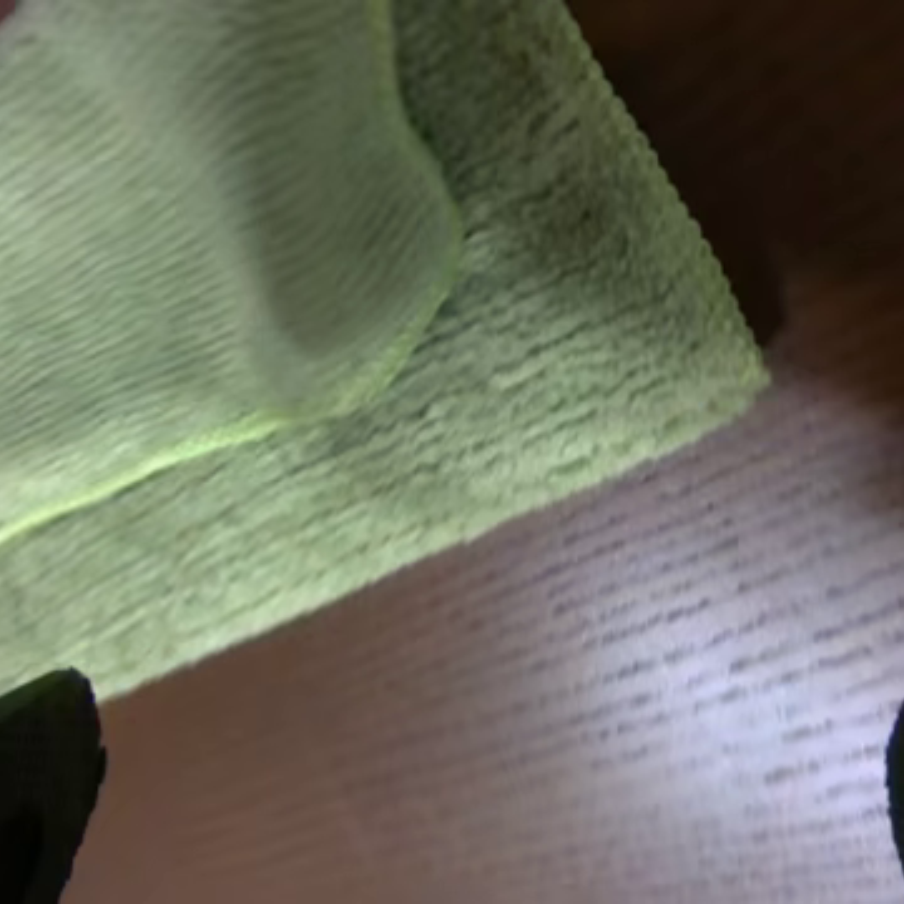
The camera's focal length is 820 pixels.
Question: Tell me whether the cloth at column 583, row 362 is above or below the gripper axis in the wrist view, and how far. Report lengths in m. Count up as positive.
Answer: +0.032

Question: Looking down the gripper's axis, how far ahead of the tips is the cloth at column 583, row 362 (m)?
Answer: 0.045

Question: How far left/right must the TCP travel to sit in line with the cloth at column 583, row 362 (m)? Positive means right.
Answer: +0.014

